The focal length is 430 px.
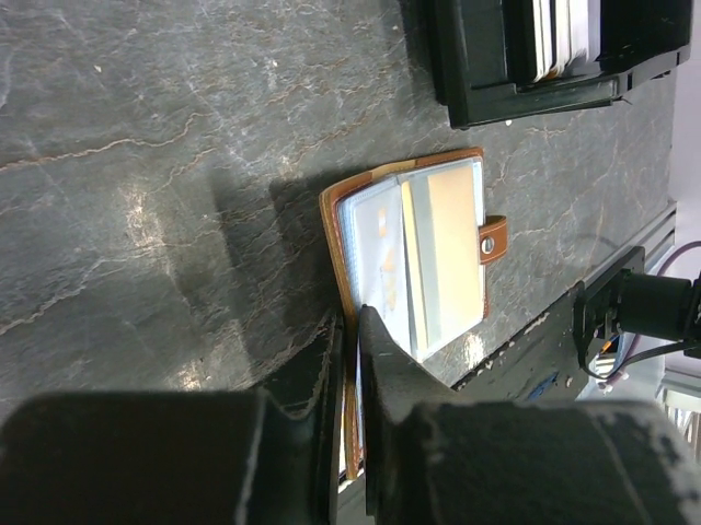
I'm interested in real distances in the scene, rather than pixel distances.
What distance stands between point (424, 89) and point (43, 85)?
15.8 centimetres

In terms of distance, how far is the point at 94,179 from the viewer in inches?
4.67

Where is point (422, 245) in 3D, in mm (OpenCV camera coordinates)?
(31, -9, 203)

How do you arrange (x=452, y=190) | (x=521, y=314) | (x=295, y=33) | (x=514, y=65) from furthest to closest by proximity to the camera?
(x=521, y=314), (x=452, y=190), (x=514, y=65), (x=295, y=33)

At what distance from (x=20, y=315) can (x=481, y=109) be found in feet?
0.581

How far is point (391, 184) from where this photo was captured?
0.170 m

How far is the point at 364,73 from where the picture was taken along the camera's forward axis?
183 millimetres

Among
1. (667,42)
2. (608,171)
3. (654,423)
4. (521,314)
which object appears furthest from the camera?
(608,171)

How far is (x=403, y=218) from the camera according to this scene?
19.1cm

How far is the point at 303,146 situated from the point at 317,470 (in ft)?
0.439

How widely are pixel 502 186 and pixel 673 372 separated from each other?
0.617 m

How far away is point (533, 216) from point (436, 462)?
31.2cm

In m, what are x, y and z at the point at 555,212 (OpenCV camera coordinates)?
(0.159, -0.041, 0.341)

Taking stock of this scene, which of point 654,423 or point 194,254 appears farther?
point 194,254

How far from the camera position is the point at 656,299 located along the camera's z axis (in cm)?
40.2

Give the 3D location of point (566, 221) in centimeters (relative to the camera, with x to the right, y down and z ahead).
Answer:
(17.6, -3.5, 35.8)

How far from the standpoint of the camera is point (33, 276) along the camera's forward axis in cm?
11.1

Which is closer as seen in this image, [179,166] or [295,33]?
[179,166]

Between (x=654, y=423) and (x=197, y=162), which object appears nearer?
(x=654, y=423)

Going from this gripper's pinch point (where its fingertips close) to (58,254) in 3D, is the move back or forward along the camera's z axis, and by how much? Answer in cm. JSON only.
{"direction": "back", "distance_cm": 3.4}

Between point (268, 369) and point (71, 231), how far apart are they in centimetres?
8.4

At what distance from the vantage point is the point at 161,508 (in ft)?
0.095

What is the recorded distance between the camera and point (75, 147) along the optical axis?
115 millimetres

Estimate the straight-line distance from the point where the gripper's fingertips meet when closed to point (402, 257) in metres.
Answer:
0.050

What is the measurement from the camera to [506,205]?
11.14 inches

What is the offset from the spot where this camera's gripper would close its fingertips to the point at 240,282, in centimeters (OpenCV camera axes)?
(-4.0, -1.3, 0.5)

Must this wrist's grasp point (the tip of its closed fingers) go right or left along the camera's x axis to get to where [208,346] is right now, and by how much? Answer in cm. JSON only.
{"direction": "left", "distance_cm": 4.9}
